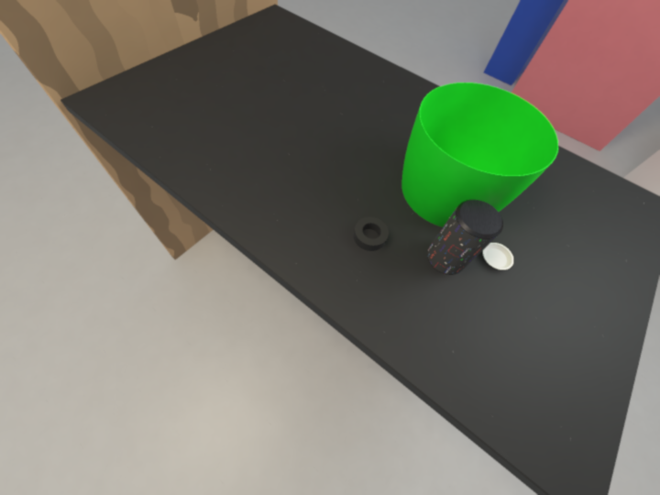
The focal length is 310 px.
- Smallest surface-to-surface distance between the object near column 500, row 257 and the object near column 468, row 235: 3 cm
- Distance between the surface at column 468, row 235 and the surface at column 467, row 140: 29 cm
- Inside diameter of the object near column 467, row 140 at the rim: 21 cm
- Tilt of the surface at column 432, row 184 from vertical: 4°
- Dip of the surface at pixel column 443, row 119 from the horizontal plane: 85°
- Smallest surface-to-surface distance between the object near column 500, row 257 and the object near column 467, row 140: 4 cm
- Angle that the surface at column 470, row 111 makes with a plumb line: 3°
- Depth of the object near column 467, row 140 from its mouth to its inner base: 15 cm
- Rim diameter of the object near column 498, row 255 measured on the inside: 5 cm
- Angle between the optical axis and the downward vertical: 30°
